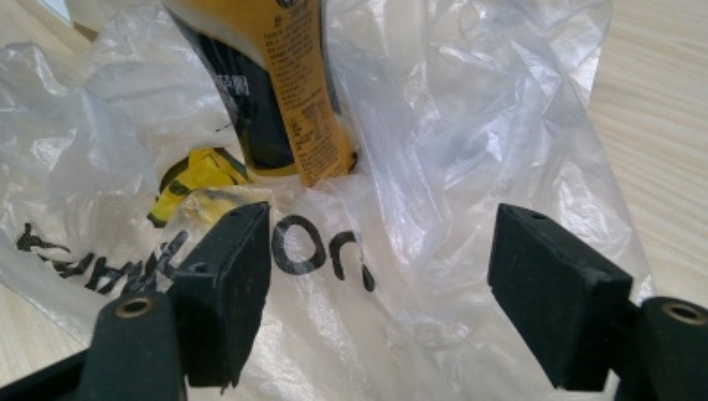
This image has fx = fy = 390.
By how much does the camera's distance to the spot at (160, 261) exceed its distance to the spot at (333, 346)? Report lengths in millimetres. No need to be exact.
27 mm
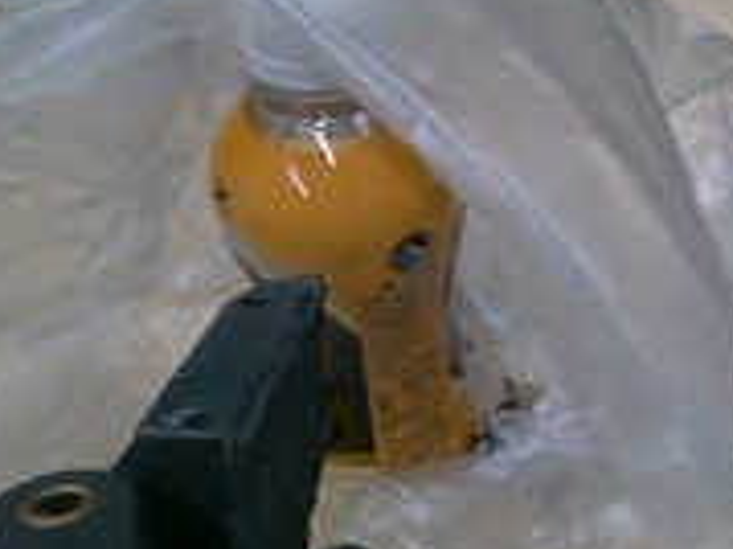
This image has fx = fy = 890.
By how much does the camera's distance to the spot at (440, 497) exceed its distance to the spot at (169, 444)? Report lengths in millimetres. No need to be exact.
187 mm
